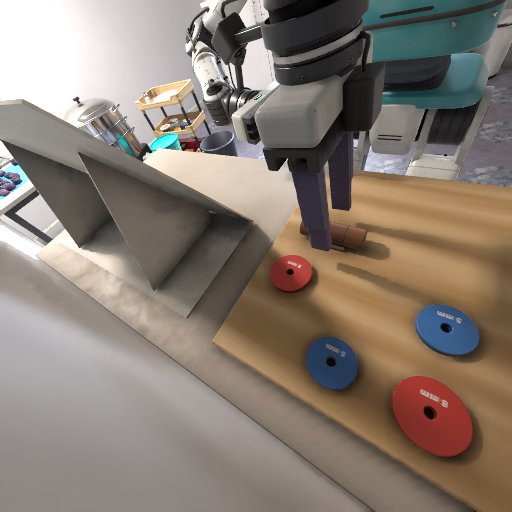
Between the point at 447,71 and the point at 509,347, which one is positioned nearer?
the point at 509,347

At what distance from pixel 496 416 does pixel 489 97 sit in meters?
0.712

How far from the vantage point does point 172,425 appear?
0.110m

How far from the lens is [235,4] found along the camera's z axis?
539 millimetres

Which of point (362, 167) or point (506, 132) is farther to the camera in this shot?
point (506, 132)

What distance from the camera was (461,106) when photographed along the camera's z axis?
20.90 inches

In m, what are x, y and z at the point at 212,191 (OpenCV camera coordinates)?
(-0.093, -0.138, 0.497)

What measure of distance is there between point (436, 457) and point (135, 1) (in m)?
3.427

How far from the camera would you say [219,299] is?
33.7 cm

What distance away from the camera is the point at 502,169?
136.2cm

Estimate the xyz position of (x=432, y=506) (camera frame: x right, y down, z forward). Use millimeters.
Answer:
(137, 194, 180)

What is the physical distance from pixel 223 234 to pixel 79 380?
326 millimetres

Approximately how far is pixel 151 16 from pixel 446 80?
2.999 m

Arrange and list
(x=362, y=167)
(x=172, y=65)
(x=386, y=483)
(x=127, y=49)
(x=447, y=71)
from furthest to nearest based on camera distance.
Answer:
(x=172, y=65) > (x=127, y=49) > (x=362, y=167) > (x=447, y=71) > (x=386, y=483)

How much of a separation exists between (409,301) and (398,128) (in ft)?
1.913

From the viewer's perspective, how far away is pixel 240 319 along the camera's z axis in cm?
29.5

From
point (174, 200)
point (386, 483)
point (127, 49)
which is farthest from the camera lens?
point (127, 49)

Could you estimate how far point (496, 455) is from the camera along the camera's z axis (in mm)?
178

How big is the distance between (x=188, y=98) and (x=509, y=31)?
2.938m

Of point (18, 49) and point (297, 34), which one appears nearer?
point (297, 34)

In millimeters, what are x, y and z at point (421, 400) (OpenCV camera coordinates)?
(143, 125, 201)

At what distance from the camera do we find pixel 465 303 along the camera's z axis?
0.243 meters

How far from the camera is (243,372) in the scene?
27.1cm
